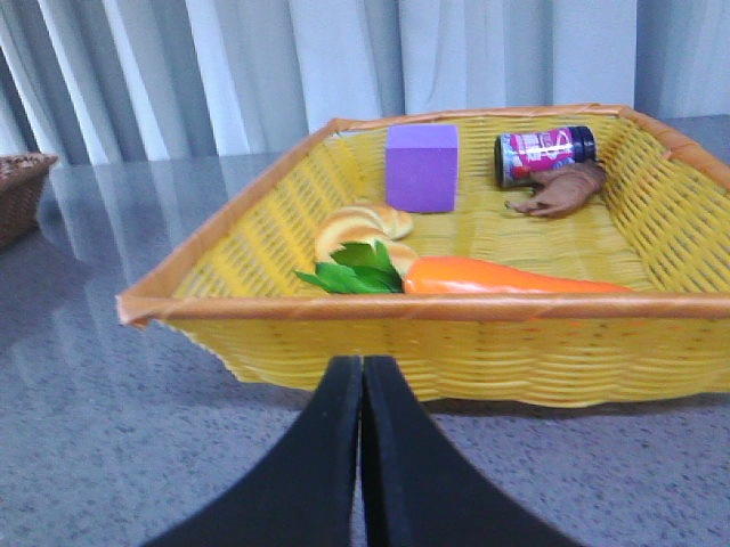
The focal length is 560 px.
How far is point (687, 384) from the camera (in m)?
0.24
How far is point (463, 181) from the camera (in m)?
0.53
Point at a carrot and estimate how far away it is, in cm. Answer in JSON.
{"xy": [431, 274], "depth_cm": 29.6}
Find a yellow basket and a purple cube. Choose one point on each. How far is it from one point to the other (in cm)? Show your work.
Yellow basket: pixel (653, 236), depth ~ 36.0 cm
Purple cube: pixel (422, 150), depth ~ 45.3 cm
Offset in the image plane ~ 15.4 cm
Depth offset = 45.3 - 36.0 = 9.3 cm
Total distance = sqrt(offset in the image plane**2 + depth offset**2) = sqrt(15.4**2 + 9.3**2) = 18.0 cm
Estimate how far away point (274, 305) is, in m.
0.22
